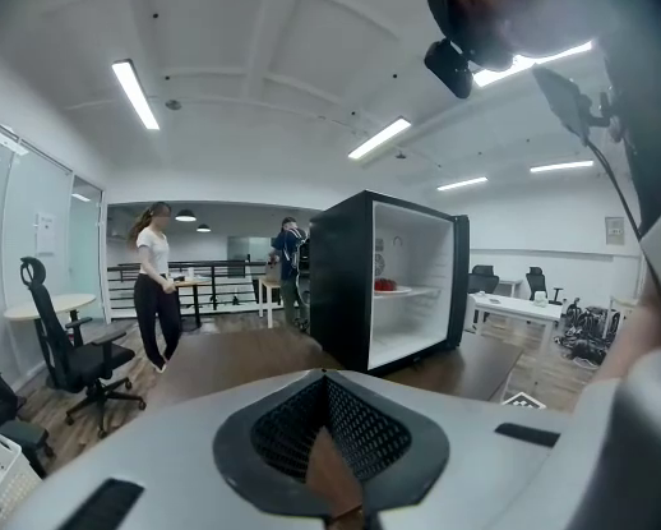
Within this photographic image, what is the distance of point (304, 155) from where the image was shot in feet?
12.510

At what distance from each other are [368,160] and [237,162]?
9.497ft

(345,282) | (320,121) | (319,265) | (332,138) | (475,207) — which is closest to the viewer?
(345,282)

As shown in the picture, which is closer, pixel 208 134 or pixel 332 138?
pixel 208 134

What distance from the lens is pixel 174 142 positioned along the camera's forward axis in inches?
102.81

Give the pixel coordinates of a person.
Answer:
(157, 282)

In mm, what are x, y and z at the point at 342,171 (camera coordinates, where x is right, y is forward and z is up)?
(292, 4281, 2170)

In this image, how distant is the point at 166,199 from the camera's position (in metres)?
2.717

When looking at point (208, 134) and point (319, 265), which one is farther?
point (208, 134)

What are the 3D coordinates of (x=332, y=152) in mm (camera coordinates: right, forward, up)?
(60, 4094, 2565)

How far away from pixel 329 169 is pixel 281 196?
1302 millimetres

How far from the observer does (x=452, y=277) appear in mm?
632

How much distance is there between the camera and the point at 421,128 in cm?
306.3

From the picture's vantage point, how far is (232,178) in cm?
324.0

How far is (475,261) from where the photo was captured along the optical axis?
4.622 meters

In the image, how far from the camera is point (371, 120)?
3127mm

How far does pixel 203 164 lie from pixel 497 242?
6.684 meters

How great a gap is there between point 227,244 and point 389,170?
4723 millimetres
